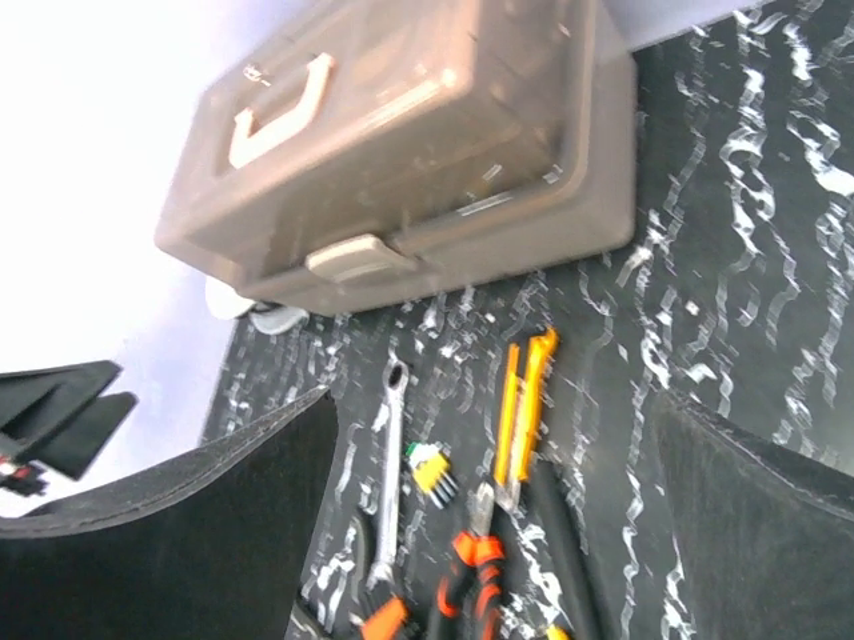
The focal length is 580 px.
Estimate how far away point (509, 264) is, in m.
0.492
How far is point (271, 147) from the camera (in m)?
0.428
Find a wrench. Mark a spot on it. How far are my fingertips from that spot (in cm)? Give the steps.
Where the fingertips would meet: at (469, 394), depth ≈ 14.9 cm
Wrench: at (398, 370), depth ≈ 58.2 cm
Ahead = object depth − fingertip depth = 58.2 − 14.9 = 43.3 cm
Right of the fingertips ≈ -9.4 cm
Down from the fingertips ≈ 2.7 cm
Distance = √(ahead² + right² + down²) = √(43.3² + (-9.4)² + 2.7²) = 44.4 cm
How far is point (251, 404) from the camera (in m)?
0.753
